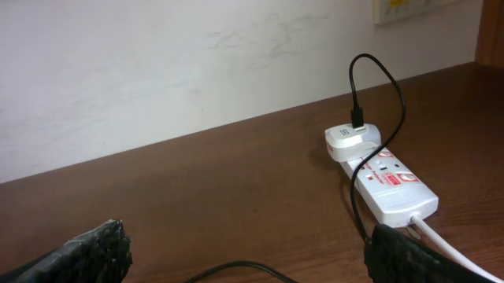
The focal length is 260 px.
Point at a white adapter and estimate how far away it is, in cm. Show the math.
Pixel: (352, 142)
Opposite edges: (328, 147), (379, 134)
Apparent size = sqrt((379 - 328)**2 + (147 - 134)**2) = 53 px
True size ~ 7.1 cm
Distance from the camera = focal length * true size / apparent size = 260 * 7.1 / 53 = 34.8 cm
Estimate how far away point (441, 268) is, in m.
0.062
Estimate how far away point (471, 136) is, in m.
0.376
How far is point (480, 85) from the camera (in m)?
0.503
